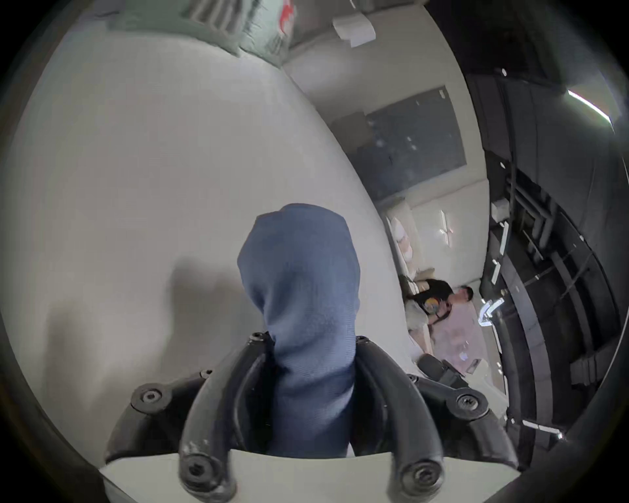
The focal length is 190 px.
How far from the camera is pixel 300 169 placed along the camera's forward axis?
374mm

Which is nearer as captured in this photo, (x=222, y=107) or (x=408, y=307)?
(x=222, y=107)

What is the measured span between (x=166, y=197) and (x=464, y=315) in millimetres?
7814

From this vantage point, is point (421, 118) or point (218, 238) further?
point (421, 118)

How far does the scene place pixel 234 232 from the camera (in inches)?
6.84

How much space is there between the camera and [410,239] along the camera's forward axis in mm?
3372

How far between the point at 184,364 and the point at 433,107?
10.942 feet

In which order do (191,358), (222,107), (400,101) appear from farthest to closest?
(400,101)
(222,107)
(191,358)

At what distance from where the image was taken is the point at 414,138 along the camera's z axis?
2246mm

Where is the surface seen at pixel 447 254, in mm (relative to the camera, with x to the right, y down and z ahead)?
(3250, 73, 3834)

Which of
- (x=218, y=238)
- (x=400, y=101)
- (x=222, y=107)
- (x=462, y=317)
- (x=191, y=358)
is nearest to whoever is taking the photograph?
(x=191, y=358)

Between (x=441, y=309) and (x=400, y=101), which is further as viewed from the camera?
(x=400, y=101)

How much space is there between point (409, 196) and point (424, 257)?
5.721 feet

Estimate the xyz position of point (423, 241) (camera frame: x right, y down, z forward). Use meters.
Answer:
(2.384, -0.209, 3.665)

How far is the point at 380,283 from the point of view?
64.8 cm

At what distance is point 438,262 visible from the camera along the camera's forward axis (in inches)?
159.74

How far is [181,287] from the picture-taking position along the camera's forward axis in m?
0.112

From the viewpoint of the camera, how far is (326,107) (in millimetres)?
2070

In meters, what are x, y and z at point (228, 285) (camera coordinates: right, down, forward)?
(-0.075, 0.030, 0.150)

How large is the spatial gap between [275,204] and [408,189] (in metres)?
3.313

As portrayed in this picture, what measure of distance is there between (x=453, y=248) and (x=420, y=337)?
9.264 ft

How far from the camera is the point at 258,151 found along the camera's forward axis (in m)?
0.257

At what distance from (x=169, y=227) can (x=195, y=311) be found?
2.65 inches
